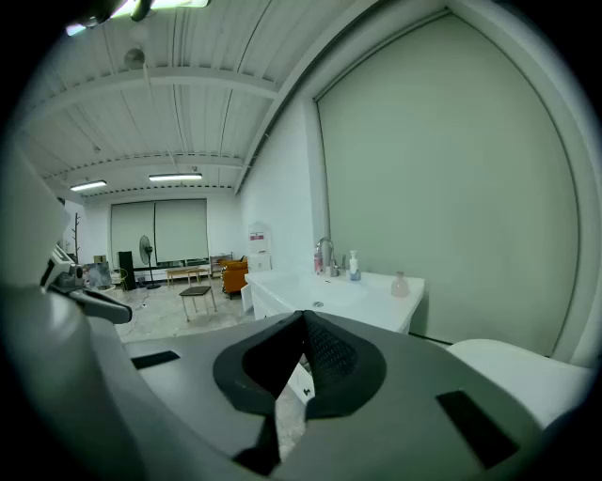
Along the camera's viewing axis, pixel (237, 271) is 2423 millimetres out.
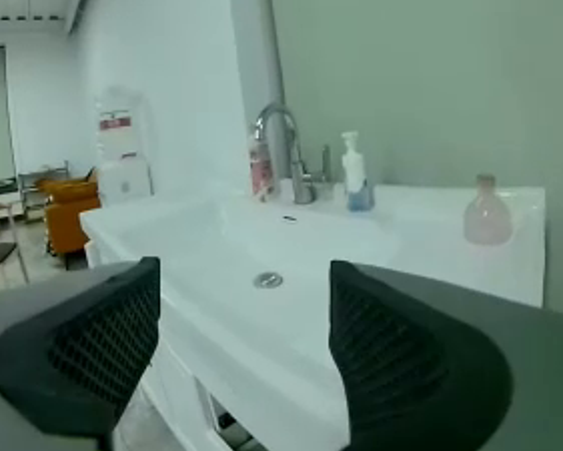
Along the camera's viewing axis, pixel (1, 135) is 3250 millimetres out.
